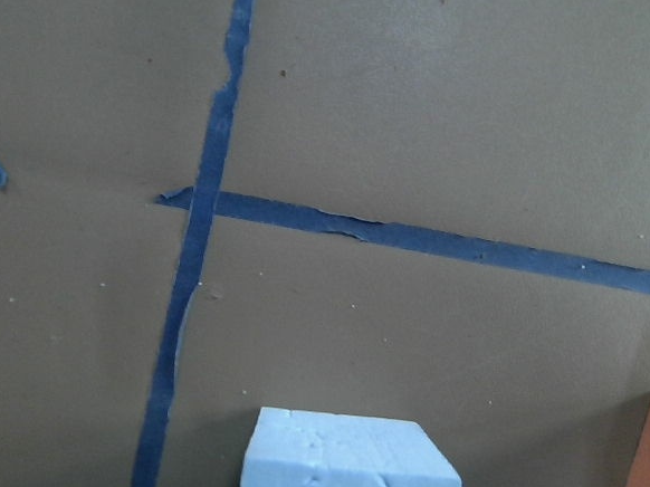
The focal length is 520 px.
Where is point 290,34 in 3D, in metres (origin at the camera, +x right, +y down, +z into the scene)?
(-0.014, -0.086, 0.212)

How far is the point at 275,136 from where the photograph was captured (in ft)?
0.683

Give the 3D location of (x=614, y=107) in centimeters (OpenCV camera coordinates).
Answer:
(12.0, -5.6, 21.6)

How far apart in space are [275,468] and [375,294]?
0.082 m

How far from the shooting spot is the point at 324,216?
0.207 metres

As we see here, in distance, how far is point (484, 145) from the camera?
8.35 inches

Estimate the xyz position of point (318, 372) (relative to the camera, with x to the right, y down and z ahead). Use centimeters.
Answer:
(-0.2, 5.1, 20.2)

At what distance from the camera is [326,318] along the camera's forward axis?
204 mm

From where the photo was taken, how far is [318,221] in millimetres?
207

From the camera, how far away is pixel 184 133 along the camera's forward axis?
0.678 ft

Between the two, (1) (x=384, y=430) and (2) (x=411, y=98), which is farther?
(2) (x=411, y=98)

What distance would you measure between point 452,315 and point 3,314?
0.176m

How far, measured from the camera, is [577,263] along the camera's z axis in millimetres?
211

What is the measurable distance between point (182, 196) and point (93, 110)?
0.164 feet

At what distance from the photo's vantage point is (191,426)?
0.198 metres

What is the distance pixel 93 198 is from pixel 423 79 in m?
0.141

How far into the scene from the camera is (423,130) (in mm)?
211

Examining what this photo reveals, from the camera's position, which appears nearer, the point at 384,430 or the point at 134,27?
the point at 384,430

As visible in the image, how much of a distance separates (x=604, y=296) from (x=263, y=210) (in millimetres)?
142
